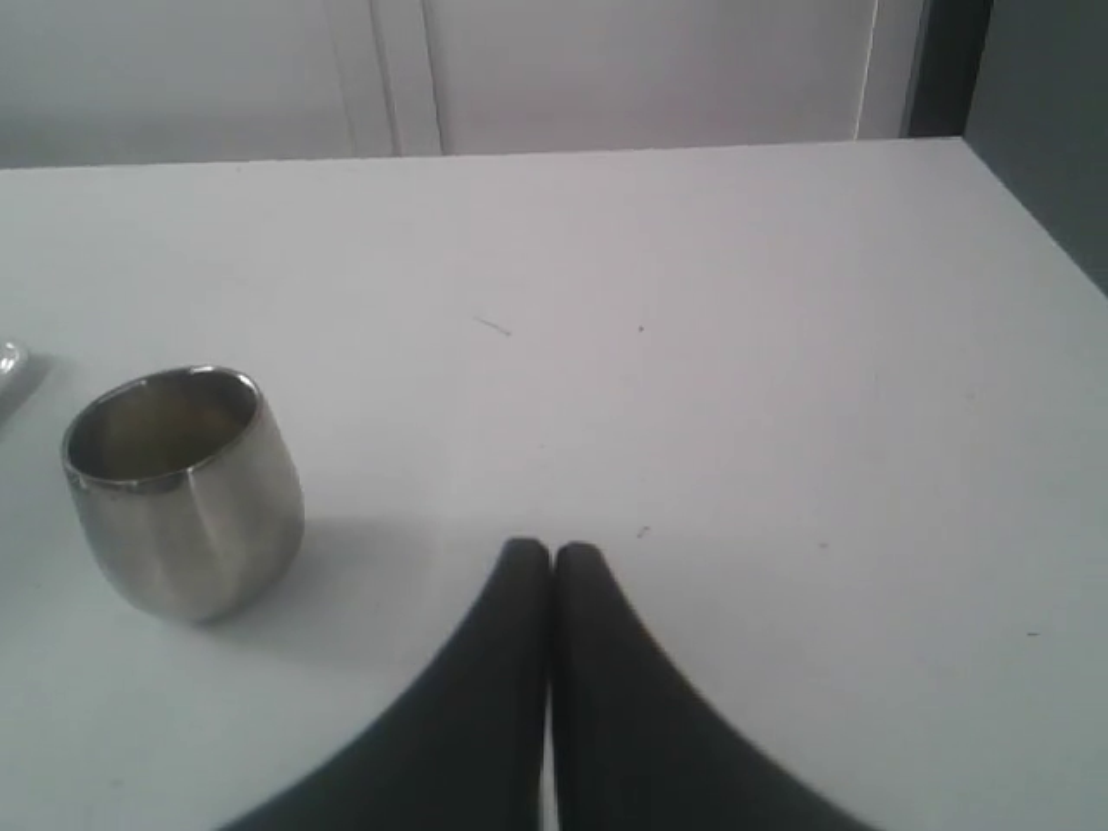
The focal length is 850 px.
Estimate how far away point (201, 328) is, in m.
0.52
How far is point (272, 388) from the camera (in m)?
0.46
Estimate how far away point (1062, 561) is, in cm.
33.3
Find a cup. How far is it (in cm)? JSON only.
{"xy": [184, 489], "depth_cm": 28.7}
